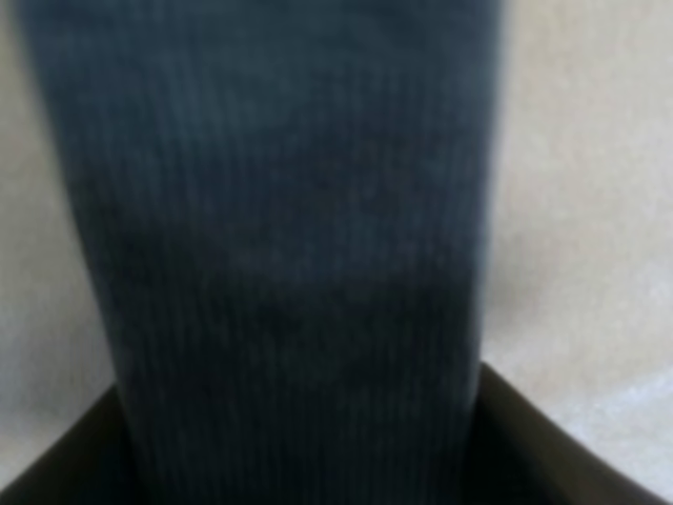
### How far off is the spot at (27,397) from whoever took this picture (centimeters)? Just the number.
12.6

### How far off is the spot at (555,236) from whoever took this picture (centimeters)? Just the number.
11.5

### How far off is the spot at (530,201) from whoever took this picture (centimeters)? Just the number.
11.1

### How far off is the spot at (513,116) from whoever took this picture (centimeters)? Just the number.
10.3

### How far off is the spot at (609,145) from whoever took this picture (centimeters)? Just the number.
10.7

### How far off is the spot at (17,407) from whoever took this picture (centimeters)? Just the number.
12.7

